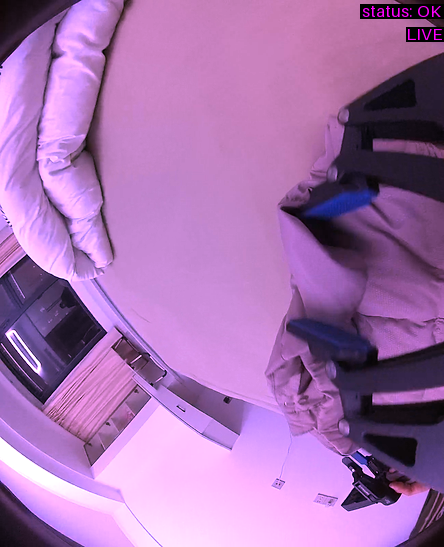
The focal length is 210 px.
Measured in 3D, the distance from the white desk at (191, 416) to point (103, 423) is 1.60 m.
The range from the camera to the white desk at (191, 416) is 1.41 m.
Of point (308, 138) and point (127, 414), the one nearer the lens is point (308, 138).
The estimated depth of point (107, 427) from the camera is 1.71 m.
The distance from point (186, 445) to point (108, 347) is 1.45 m.
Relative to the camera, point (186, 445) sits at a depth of 1.51 m.
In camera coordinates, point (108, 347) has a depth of 2.09 m.
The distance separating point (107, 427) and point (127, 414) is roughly 0.42 m.
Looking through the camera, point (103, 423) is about 1.77 m away.
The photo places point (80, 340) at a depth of 2.01 m.
